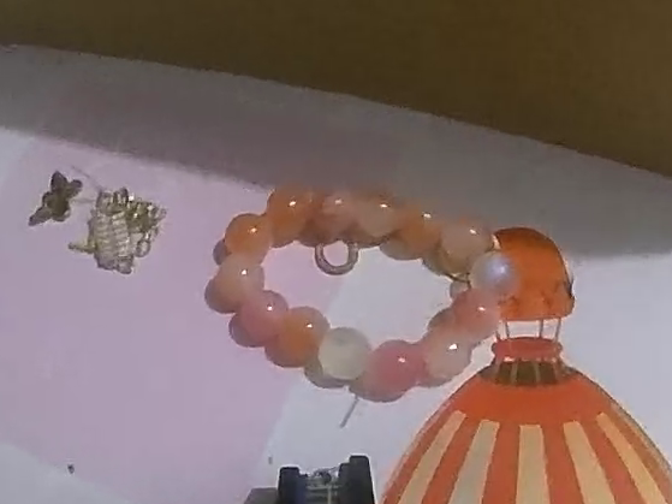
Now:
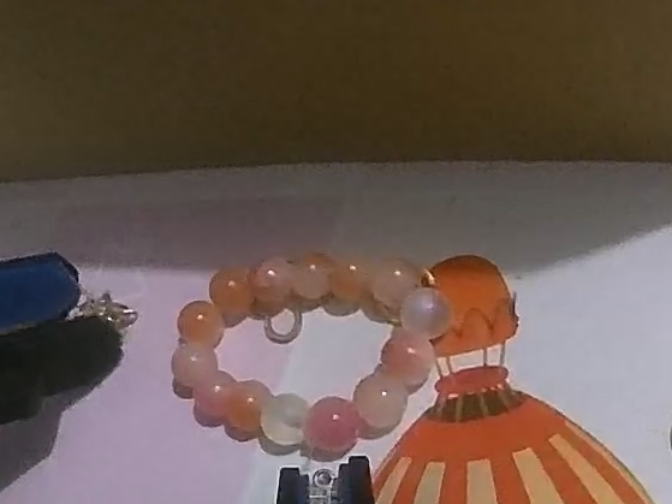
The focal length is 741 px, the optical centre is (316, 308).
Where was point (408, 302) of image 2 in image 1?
[479, 261]
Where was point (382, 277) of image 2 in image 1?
[454, 231]
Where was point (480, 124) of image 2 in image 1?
[565, 111]
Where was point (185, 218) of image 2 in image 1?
[226, 123]
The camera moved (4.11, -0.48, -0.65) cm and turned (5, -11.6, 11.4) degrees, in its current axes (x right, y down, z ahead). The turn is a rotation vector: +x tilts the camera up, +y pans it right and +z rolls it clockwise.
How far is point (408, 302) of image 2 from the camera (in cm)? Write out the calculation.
Same point in image 1: (479, 261)
Lens distortion: small
With the camera's turn undone = (479, 261) rotated by (-5, 11.6, -11.4) degrees = (637, 276)
Parallax in x = 637 − 408 = 229 px
Pixels from centre = 637 − 316 = 321 px
Depth = (focal length × move right − pixels from centre × move ahead) / parallax = (741 × 4.11 − 321 × (-0.65)) / 229 = (3045.51 − (-208.65)) / 229 = 3254.16 / 229 = 14.2 cm
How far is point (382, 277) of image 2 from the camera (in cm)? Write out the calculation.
Same point in image 1: (454, 231)
Lens distortion: small
With the camera's turn undone = (454, 231) rotated by (-5, 11.6, -11.4) degrees = (602, 251)
Parallax in x = 602 − 382 = 220 px
Pixels from centre = 602 − 316 = 286 px
Depth = (focal length × move right − pixels from centre × move ahead) / parallax = (741 × 4.11 − 286 × (-0.65)) / 220 = (3045.51 − (-185.9)) / 220 = 3231.41 / 220 = 14.7 cm
